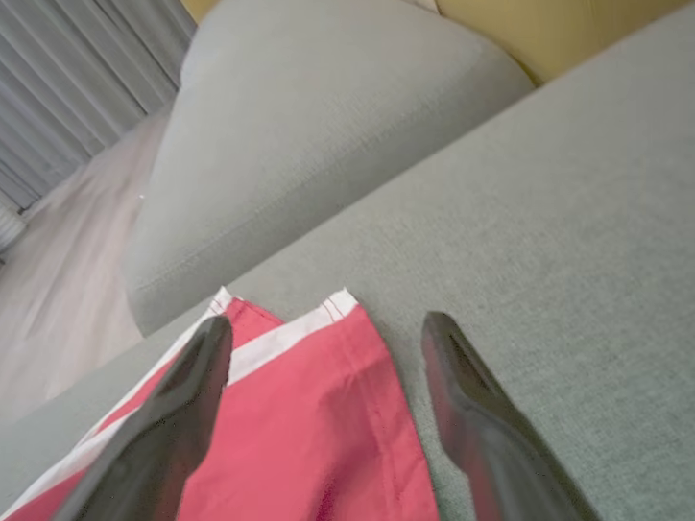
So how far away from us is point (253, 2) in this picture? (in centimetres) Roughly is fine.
167cm.

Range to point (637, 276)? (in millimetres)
194mm.

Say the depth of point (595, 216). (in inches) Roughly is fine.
9in.

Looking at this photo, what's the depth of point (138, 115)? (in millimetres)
3523mm.

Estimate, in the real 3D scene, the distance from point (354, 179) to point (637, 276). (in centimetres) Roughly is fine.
36cm.

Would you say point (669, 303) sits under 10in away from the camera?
Yes.

